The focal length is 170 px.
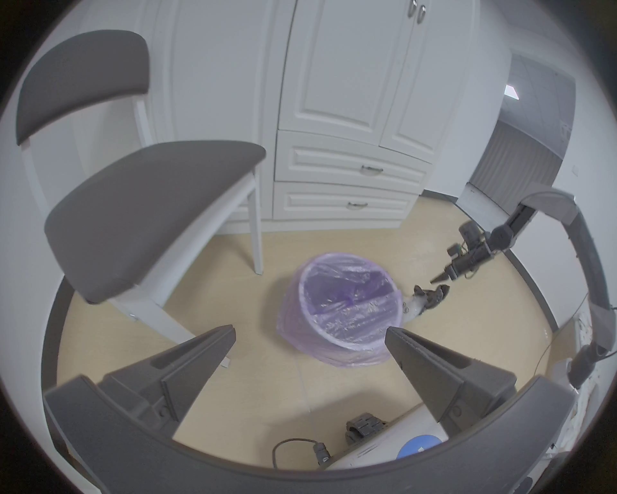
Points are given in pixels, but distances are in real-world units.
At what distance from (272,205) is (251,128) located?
305mm

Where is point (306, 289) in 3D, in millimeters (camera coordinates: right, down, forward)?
(-1, 88, 348)

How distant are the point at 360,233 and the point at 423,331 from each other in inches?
22.65

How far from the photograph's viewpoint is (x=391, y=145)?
1.900 ft

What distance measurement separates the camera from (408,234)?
3.213 feet

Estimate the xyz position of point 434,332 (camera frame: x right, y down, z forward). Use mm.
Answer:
(516, 342, 526)

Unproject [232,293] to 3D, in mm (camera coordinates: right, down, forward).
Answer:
(-261, 158, 537)

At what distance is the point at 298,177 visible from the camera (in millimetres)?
606

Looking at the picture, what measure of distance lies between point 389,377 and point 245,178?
0.676 metres

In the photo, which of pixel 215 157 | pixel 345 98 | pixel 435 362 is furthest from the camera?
pixel 345 98

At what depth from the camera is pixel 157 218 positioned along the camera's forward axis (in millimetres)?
116

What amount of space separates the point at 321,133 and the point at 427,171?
2.004 ft

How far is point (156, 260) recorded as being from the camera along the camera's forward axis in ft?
0.371

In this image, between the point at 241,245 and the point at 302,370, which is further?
the point at 241,245

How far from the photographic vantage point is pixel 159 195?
0.442 ft

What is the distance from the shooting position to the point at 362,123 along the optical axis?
0.501 m

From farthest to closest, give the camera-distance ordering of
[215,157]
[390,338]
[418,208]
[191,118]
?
[418,208], [191,118], [215,157], [390,338]

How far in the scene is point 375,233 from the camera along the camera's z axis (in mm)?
919

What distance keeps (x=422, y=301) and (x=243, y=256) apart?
71.7 centimetres

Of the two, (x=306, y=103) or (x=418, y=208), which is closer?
(x=306, y=103)

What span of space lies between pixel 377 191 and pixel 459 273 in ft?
1.697

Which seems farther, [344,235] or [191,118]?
[344,235]

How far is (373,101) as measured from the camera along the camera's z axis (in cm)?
44.2
